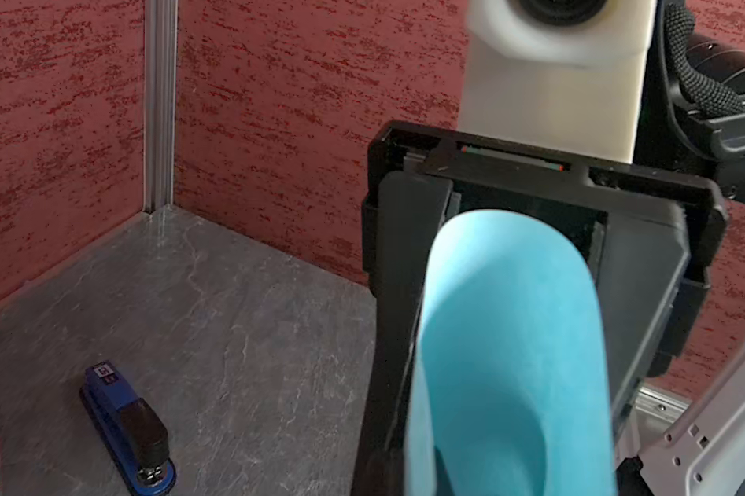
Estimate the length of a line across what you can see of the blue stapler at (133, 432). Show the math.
Physical span ≈ 15.0 cm
Opposite edges: (98, 363), (165, 494)
Span in pixels = √((165 − 98)² + (494 − 363)²) = 147 px
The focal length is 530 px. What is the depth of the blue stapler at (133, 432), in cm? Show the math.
Distance from the camera = focal length × physical span / span in pixels = 530 × 15.0 / 147 = 54.1 cm
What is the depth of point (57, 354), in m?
0.619
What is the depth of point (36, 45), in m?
0.629
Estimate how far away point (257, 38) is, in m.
0.785
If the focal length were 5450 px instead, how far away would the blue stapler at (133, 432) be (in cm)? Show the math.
Distance from the camera = focal length × physical span / span in pixels = 5450 × 15.0 / 147 = 556.1 cm
